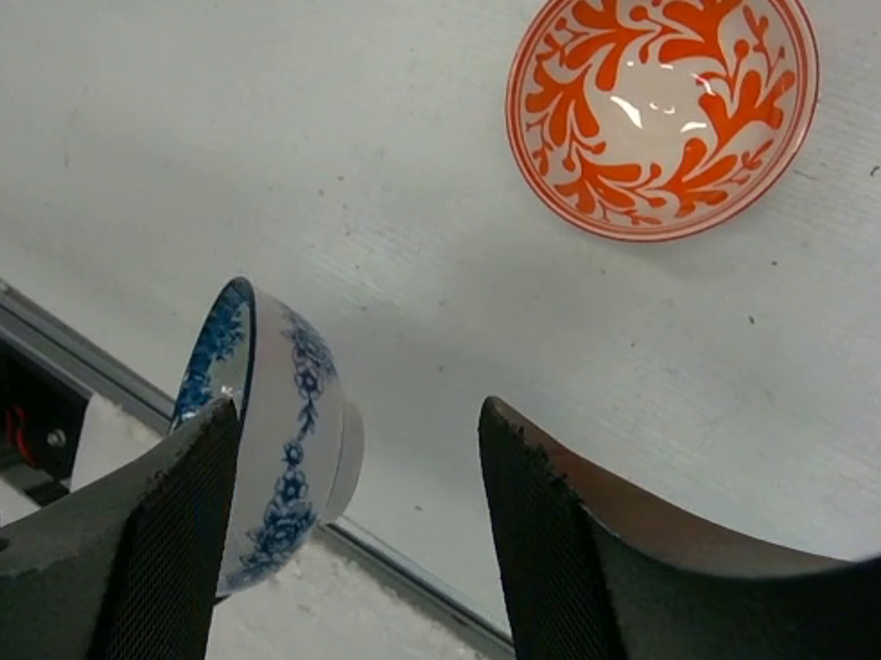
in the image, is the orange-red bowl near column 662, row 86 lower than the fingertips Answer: no
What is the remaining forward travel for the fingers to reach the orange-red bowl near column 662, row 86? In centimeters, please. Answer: 19.1
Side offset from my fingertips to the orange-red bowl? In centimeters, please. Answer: right by 13.1
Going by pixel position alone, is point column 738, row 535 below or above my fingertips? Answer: below
